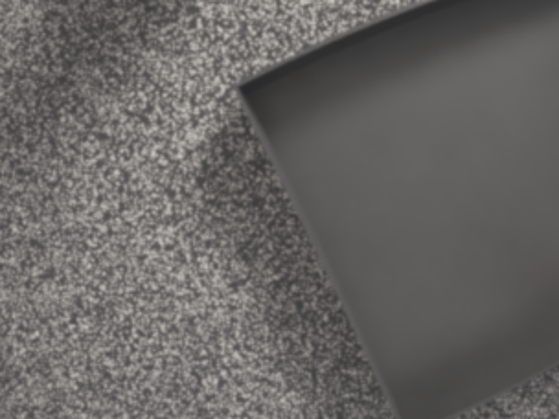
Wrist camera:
Query: What distance is the tray at 502,171 from the camera at (millimetres)?
Result: 239 mm
Query: Judging from the image, how far is the tray at 502,171 from the spot at 541,45 (millimetres)?
Result: 77 mm
Query: From the camera, how far is the spot at 85,138 (millimetres)?
Result: 249 mm
Query: What's the distance from my viewpoint to the spot at 159,410 (millimetres)?
Result: 267 mm
